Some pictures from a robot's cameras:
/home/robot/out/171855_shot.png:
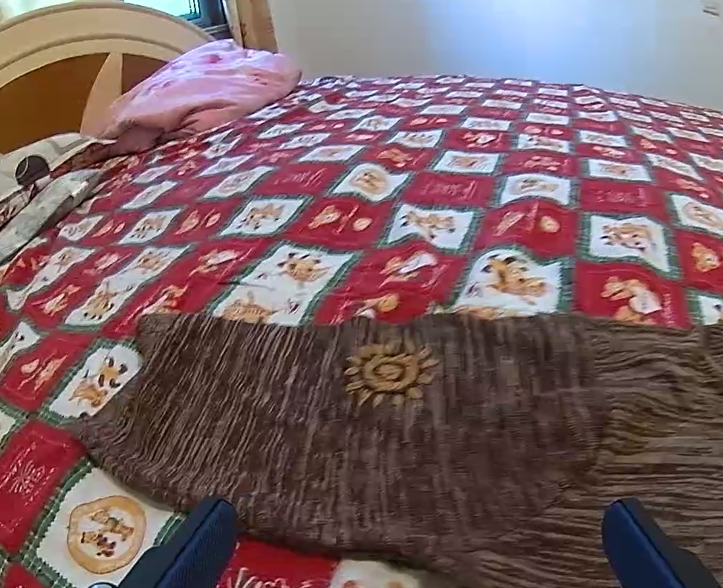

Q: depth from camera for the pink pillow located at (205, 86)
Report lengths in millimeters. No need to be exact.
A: Approximately 1086 mm.
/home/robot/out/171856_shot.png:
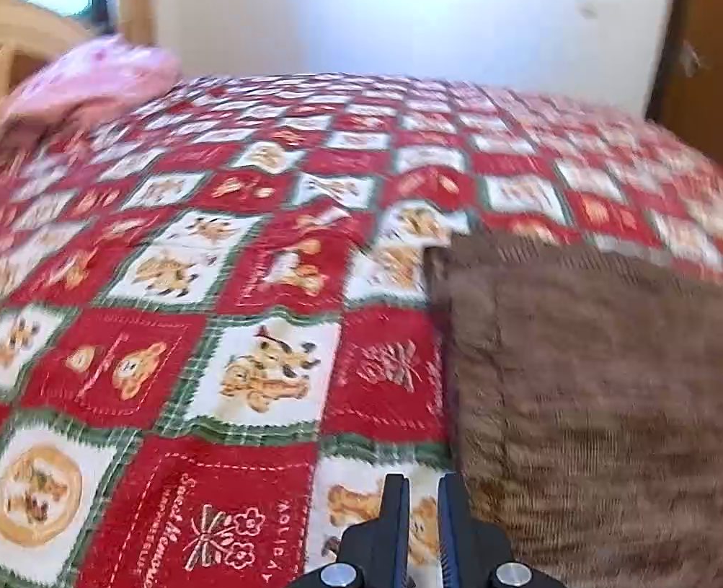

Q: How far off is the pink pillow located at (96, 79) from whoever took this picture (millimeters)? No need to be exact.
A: Somewhere near 945 mm.
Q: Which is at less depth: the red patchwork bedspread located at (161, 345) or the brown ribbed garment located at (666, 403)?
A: It's the brown ribbed garment.
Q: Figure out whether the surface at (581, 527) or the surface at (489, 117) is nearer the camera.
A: The surface at (581, 527) is nearer the lens.
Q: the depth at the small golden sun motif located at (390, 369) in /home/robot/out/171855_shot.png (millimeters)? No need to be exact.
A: 267 mm, roughly.
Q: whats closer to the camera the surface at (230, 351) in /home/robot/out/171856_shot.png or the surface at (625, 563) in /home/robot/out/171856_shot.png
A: The surface at (625, 563) in /home/robot/out/171856_shot.png.
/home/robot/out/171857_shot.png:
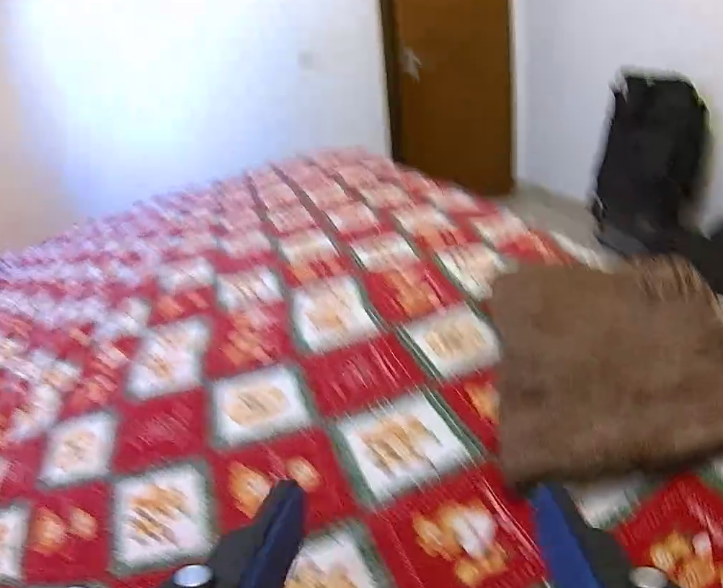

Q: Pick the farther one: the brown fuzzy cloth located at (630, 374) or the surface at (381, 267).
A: the surface at (381, 267)
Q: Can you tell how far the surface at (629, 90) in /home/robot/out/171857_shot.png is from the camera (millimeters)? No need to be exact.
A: 1644 mm or so.
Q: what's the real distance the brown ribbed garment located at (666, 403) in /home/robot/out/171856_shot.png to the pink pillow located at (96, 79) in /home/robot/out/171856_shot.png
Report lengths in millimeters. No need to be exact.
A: They're about 1345 mm apart.
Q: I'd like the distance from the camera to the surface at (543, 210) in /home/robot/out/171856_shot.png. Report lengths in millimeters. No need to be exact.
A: Approximately 403 mm.
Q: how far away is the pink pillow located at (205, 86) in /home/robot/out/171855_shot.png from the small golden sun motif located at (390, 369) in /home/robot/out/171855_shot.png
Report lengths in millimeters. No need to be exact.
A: ~1136 mm
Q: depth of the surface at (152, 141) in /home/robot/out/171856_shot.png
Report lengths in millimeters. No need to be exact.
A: Approximately 655 mm.
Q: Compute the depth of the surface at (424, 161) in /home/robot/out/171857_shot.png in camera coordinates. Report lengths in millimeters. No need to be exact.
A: Around 2573 mm.
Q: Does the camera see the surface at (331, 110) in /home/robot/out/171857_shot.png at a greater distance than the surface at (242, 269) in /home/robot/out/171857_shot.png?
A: yes
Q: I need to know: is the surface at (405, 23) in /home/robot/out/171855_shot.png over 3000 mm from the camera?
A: no
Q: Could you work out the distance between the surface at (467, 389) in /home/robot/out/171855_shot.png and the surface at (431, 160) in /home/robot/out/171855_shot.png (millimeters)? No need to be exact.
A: That's roughly 423 mm.
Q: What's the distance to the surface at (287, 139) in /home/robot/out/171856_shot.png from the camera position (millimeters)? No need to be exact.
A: The depth is 604 mm.
